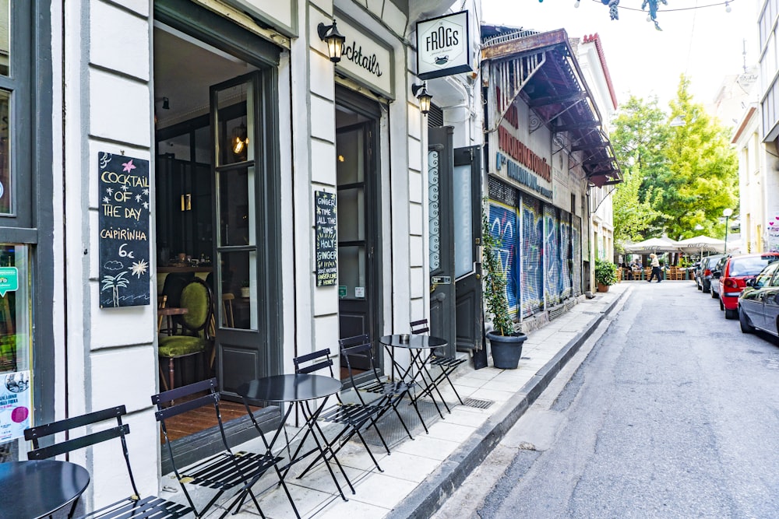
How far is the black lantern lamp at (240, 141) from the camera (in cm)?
471.9
